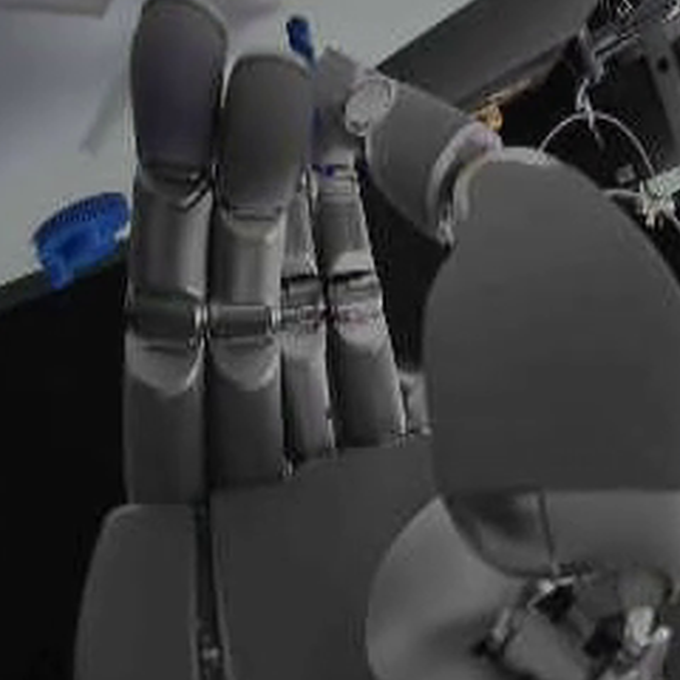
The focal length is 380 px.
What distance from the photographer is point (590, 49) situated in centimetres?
74.6

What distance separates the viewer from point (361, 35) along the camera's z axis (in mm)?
166

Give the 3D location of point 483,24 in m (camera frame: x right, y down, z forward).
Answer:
(0.108, -0.193, 0.233)

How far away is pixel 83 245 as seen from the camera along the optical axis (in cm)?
20.7

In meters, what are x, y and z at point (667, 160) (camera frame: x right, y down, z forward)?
(0.923, -0.359, 0.755)

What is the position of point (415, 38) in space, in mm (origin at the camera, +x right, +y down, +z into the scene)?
(47, -159, 213)

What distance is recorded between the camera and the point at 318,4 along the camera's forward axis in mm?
120

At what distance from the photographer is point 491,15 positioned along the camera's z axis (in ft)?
0.732

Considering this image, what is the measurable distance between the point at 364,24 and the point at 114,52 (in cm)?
11.4

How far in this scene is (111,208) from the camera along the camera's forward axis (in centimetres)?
20.4

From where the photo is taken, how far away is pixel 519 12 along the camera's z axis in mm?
238

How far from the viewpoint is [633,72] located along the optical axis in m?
0.735

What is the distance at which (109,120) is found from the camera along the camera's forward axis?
130mm
